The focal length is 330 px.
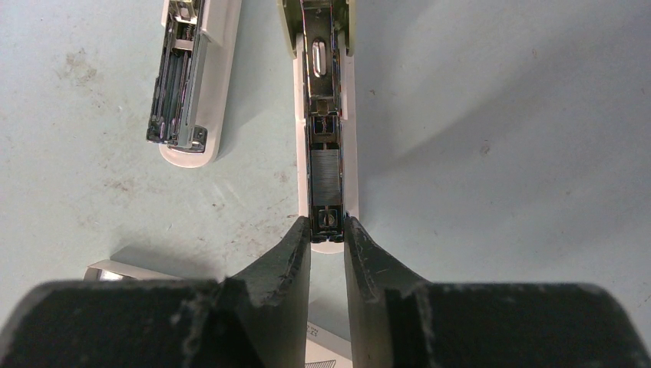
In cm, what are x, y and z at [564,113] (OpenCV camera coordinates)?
(11.8, -3.5, 16.3)

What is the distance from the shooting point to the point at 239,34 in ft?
0.563

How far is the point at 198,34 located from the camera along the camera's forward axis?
14.5 centimetres

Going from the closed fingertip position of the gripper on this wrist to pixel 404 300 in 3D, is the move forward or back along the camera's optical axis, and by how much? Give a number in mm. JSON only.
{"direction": "back", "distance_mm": 111}

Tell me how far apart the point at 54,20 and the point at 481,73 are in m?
0.228

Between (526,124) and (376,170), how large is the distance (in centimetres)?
7.8

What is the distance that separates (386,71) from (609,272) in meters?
0.151

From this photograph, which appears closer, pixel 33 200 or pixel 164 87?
pixel 164 87

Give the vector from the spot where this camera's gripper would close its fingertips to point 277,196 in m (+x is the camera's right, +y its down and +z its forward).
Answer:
(-0.026, -0.012, 0.024)

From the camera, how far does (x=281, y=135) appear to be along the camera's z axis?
17.2cm

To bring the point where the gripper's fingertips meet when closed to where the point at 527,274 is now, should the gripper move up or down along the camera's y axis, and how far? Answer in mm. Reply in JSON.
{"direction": "down", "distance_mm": 28}

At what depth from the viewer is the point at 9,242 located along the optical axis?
18.4 centimetres

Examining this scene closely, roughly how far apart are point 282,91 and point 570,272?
17.4 cm

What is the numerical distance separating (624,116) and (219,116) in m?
0.201

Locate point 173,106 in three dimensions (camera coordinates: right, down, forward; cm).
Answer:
(-7.0, -3.5, 14.9)

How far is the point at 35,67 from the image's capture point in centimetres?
17.9

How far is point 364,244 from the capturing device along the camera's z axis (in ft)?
0.352

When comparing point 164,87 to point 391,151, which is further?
point 391,151

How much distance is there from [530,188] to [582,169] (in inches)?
1.07

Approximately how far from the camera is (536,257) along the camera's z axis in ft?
0.545

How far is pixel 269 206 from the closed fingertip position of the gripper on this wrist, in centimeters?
3.9

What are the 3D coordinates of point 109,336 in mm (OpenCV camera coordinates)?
(-21, 15, 31)

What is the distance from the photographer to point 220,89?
0.167m

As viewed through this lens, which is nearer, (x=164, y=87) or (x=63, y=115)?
(x=164, y=87)

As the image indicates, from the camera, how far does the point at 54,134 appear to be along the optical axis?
180 millimetres
